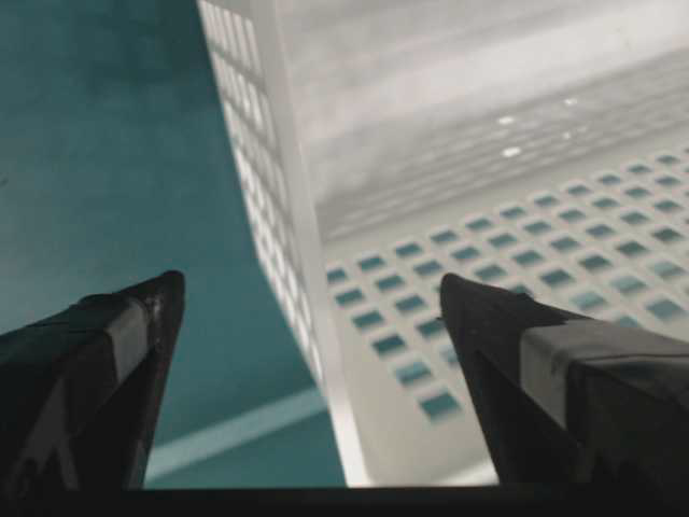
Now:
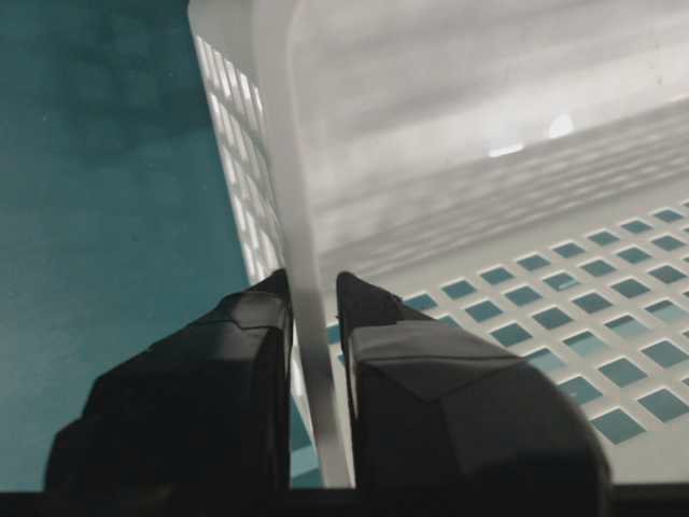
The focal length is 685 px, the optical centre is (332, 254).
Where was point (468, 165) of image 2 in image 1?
[451, 123]
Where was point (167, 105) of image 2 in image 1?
[177, 67]
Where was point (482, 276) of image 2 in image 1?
[469, 225]
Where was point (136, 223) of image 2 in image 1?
[152, 174]
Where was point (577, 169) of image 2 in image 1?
[553, 127]
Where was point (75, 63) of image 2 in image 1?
[97, 31]
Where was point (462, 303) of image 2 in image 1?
[445, 245]
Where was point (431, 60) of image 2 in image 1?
[412, 26]
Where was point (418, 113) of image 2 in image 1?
[402, 75]
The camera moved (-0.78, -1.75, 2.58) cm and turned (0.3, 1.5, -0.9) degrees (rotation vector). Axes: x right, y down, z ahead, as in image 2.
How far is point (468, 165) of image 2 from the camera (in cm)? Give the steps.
Match in image 1: (451, 123)
Lens distortion: small
Corrected for the turn = (451, 123) rotated by (-0.3, -1.5, 0.9) degrees = (434, 129)
Shift in y = 129 - 165 = -36 px
Pixels from centre = 129 - 254 = -125 px
Depth = (focal length × move down - pixels from centre × move ahead) / shift = (685 × (-1.75) - (-125) × 2.58) / (-36) = (-1198.75 - (-322.5)) / (-36) = -876.25 / (-36) = 24.3 cm
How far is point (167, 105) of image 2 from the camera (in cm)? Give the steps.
Match in image 1: (177, 67)
Lens distortion: small
Corrected for the turn = (177, 67) rotated by (-0.3, -1.5, 0.9) degrees = (161, 67)
Shift in y = 67 - 105 = -38 px
Pixels from centre = 67 - 254 = -187 px
Depth = (focal length × move down - pixels from centre × move ahead) / shift = (685 × (-1.75) - (-187) × 2.58) / (-38) = (-1198.75 - (-482.46)) / (-38) = -716.29 / (-38) = 18.8 cm
